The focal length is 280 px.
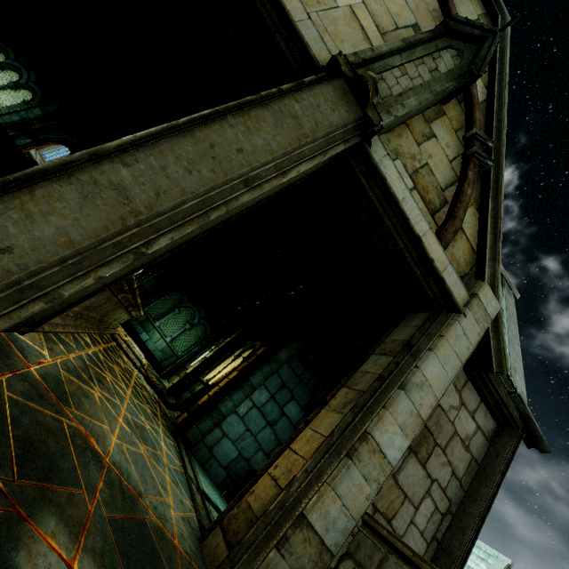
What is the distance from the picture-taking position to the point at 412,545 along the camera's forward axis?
3.65m

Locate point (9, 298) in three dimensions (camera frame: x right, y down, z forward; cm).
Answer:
(-175, 9, 181)

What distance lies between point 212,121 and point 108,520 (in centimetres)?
295

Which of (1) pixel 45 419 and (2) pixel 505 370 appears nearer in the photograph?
(1) pixel 45 419

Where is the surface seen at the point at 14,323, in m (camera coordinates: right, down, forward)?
(-1.76, 0.25, 1.85)

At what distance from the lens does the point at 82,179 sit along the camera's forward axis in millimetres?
1970

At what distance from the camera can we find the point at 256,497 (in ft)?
9.38

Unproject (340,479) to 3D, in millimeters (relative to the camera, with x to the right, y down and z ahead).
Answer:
(540, 1866, 2721)

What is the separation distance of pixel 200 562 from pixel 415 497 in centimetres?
285

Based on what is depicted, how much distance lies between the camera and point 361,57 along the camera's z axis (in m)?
3.48

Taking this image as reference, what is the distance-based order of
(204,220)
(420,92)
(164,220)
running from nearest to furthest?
(164,220) → (204,220) → (420,92)

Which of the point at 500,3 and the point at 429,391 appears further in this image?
the point at 500,3

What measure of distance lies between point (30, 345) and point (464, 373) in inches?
218

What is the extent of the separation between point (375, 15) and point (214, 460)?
28.3 ft

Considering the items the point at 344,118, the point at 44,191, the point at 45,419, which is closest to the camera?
the point at 45,419

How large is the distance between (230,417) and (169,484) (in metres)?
3.15

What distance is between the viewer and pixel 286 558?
7.86 feet

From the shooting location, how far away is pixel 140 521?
6.35 feet

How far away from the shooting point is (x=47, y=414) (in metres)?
1.79

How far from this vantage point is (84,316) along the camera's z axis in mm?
4230

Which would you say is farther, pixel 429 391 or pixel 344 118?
pixel 429 391

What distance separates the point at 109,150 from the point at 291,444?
340 centimetres

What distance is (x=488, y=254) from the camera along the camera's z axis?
4.64 metres
